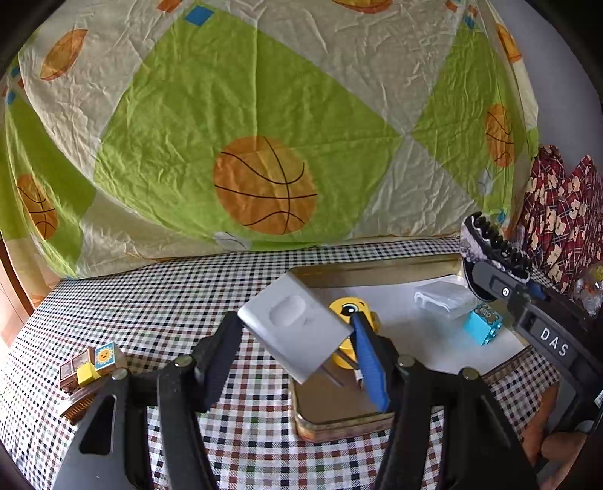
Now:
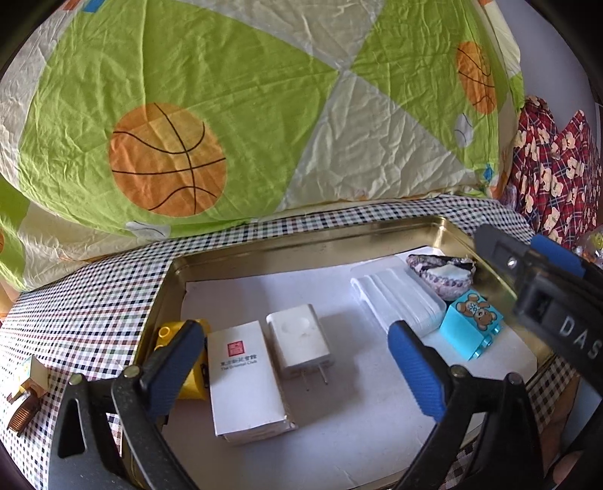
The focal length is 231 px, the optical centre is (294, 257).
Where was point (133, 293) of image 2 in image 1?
[225, 293]
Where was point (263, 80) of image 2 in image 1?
[351, 137]
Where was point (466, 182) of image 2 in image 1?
hidden
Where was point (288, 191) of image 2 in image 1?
[357, 225]
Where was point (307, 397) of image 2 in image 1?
hidden
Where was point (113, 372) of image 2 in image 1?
hidden
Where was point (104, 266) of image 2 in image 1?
[180, 267]
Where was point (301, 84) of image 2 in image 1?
[377, 144]
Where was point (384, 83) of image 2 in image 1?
[432, 147]
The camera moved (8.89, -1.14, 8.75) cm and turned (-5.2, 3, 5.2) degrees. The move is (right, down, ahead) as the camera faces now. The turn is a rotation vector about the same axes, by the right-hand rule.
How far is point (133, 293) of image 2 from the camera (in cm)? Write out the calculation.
In image 1: (225, 293)
Lens distortion: too large to triangulate
Depth: about 23.8 cm
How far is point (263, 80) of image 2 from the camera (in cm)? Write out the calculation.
In image 1: (351, 137)
Lens distortion: too large to triangulate
Depth: about 20.8 cm
